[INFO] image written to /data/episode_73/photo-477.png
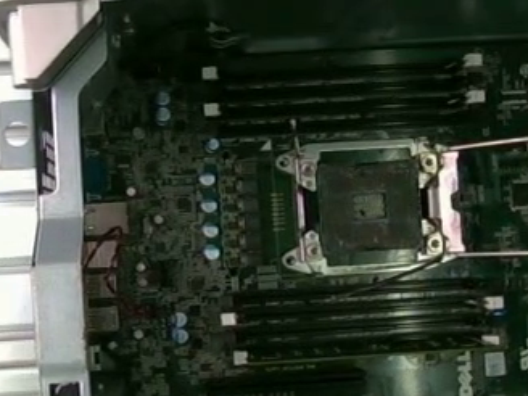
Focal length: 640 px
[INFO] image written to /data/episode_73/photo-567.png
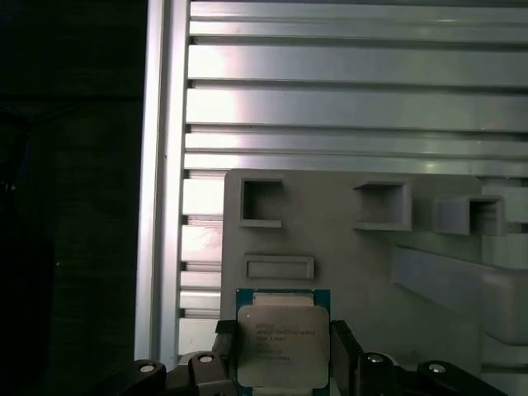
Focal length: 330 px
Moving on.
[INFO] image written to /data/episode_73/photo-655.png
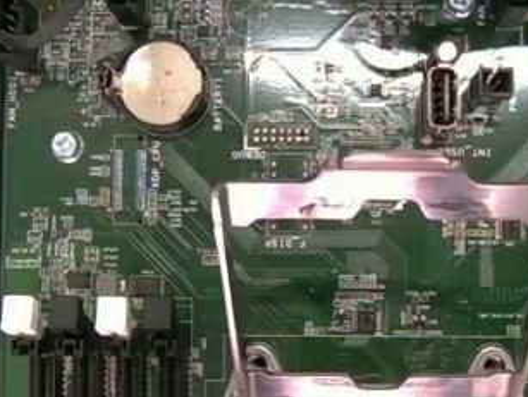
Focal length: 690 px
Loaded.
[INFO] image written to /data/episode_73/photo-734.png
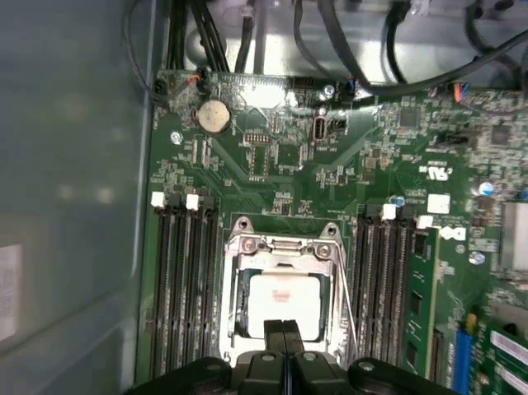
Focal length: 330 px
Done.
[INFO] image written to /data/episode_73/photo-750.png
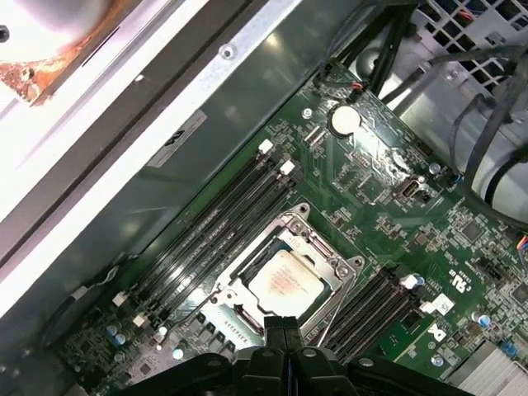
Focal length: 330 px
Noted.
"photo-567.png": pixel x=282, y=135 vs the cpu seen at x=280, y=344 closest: The cpu seen at x=280, y=344
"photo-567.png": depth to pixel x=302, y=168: 0.28 m
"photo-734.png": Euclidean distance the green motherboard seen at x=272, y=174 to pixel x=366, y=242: 0.07 m
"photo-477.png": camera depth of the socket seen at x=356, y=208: 0.38 m
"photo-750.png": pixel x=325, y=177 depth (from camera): 0.24 m
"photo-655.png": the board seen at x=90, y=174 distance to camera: 0.17 m
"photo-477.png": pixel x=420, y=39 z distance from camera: 0.38 m
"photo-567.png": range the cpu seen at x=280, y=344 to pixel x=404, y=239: 0.17 m
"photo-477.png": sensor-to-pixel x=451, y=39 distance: 0.39 m
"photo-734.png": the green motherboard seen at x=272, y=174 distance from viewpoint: 0.21 m
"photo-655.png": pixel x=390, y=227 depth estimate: 0.16 m
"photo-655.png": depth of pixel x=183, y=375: 0.16 m
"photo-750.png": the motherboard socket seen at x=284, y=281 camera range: 0.23 m
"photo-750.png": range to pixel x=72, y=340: 0.24 m
